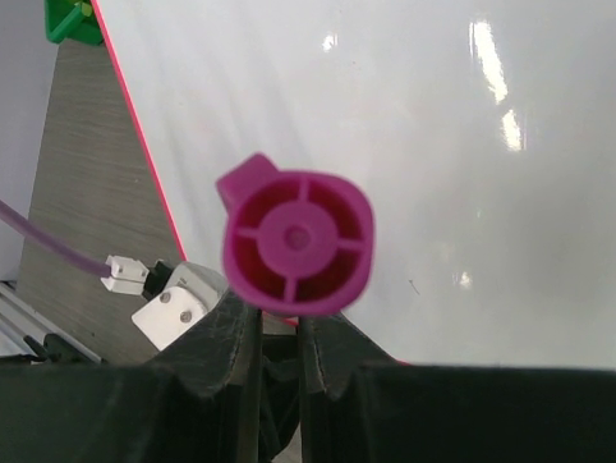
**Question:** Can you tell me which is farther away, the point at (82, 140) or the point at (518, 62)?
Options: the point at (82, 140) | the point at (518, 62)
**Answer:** the point at (82, 140)

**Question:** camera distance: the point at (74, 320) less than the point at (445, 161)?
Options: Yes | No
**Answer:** No

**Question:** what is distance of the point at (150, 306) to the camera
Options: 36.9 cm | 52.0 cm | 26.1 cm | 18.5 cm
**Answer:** 26.1 cm

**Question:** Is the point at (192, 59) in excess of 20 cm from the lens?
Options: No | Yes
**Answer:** Yes

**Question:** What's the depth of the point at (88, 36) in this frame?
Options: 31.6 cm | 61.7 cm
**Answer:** 61.7 cm

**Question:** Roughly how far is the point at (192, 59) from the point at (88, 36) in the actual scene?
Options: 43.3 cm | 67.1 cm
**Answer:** 43.3 cm

